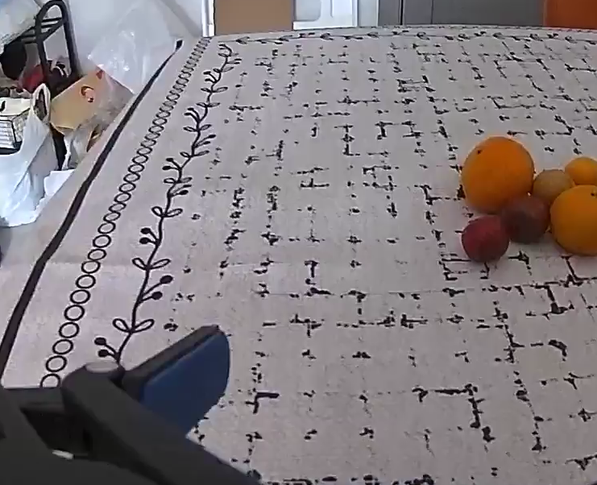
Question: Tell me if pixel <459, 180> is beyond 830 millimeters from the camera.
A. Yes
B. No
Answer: B

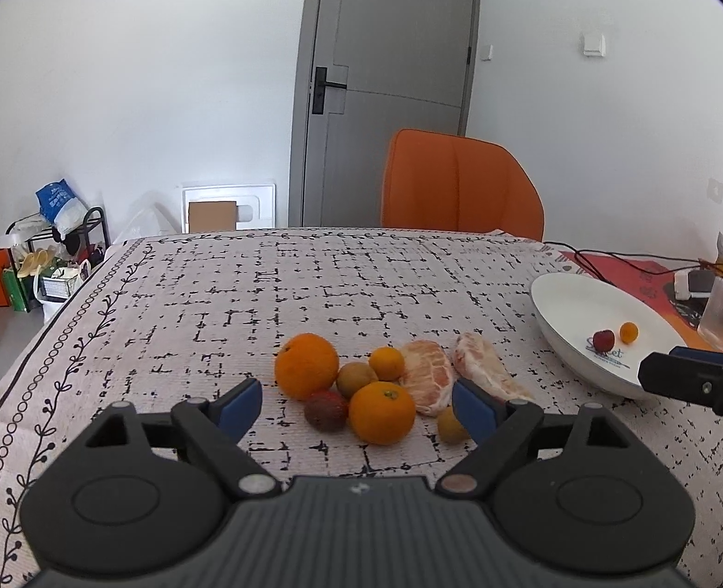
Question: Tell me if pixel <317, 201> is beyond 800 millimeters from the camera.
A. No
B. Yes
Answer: B

